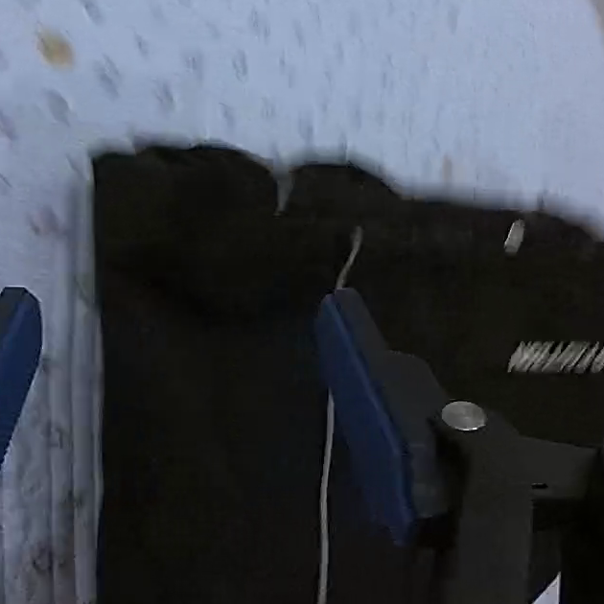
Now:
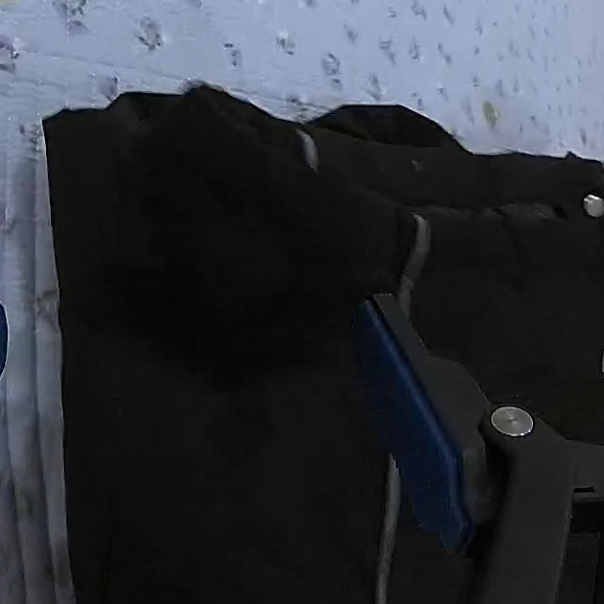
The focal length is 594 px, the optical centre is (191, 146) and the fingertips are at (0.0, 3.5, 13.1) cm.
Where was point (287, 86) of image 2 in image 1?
[270, 144]
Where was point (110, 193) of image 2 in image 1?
[137, 212]
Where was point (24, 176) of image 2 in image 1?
[72, 205]
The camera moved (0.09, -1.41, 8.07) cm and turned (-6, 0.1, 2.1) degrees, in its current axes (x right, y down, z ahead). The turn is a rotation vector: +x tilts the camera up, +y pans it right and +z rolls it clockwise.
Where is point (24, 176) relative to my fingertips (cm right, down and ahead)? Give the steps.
Same point in image 1: (72, 205)
Lens distortion: small
Without the rotation = (72, 205) rotated by (6, -0.1, -2.1) degrees = (73, 147)
Disparity in x = 73 - 24 = 49 px
Pixels from centre = 73 - 191 = -118 px
Depth = (focal length * move right - pixels from centre * move ahead) / disparity = (594 * 0.09 - (-118) * 8.07) / 49 = (53.46 - (-952.26)) / 49 = 1005.72 / 49 = 20.5 cm
Right of the camera = (x - centre x) * depth / focal length = (24 - 191) * 20.5 / 594 = -5.8 cm
Down from the camera = (y - centre y) * depth / focal length = (176 - 146) * 20.5 / 594 = 1.0 cm
From the fingertips = (right, down, depth) - fingertips = (-5.8, 1.0, 20.5) - (0.0, 3.5, 13.1) = (-5.8, -2.5, 7.4) cm
Would the fingertips close on that exact spot? no
